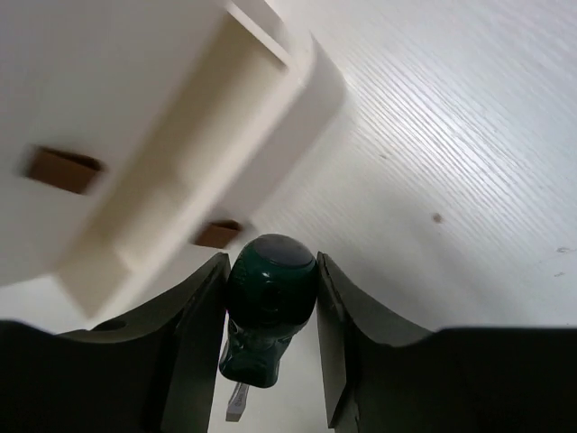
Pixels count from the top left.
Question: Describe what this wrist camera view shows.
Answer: A dark gripper at the bottom of the view holds a tool with a dark green handle and a metal tip. Behind it, at the upper left, is a blurry white drawer or box-like object with brown tabs. The surface underneath is pale and has a few small dark marks.

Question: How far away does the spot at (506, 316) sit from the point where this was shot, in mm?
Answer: 231 millimetres.

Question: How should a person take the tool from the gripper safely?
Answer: By the handle, keeping clear of the metal tip.

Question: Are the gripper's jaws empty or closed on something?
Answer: Closed on something.

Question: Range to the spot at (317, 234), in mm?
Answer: 275 millimetres.

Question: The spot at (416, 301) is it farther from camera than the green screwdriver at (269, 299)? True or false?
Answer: True.

